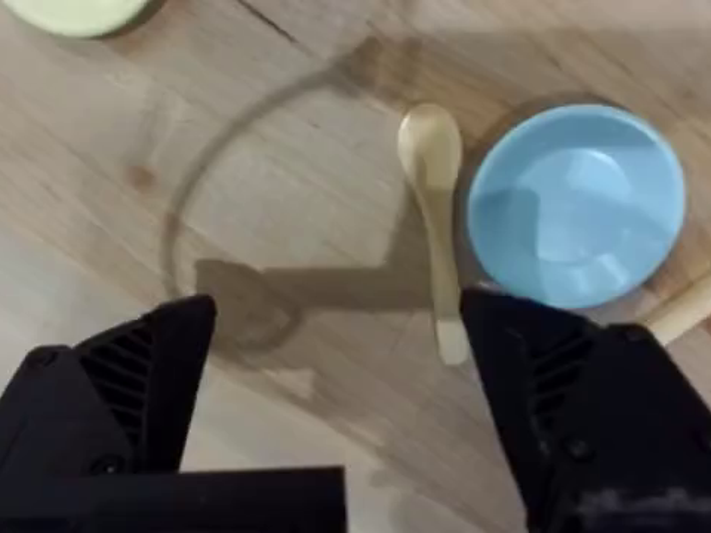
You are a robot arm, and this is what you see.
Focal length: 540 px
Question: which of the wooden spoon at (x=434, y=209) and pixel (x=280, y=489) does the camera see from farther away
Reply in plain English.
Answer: Of the wooden spoon at (x=434, y=209) and pixel (x=280, y=489), the more remote from the camera is the wooden spoon at (x=434, y=209).

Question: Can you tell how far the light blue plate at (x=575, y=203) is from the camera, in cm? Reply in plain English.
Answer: The range from the camera to the light blue plate at (x=575, y=203) is 21.4 cm.

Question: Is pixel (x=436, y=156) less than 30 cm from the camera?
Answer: Yes

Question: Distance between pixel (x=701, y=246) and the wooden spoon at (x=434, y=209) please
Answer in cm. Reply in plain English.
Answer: Between pixel (x=701, y=246) and the wooden spoon at (x=434, y=209), the distance is 10.6 cm.

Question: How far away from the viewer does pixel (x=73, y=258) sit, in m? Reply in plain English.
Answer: Measured from the camera, pixel (x=73, y=258) is 0.244 m away.

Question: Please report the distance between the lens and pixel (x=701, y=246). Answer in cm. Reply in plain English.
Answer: From where the picture was taken, pixel (x=701, y=246) is about 22.0 cm away.

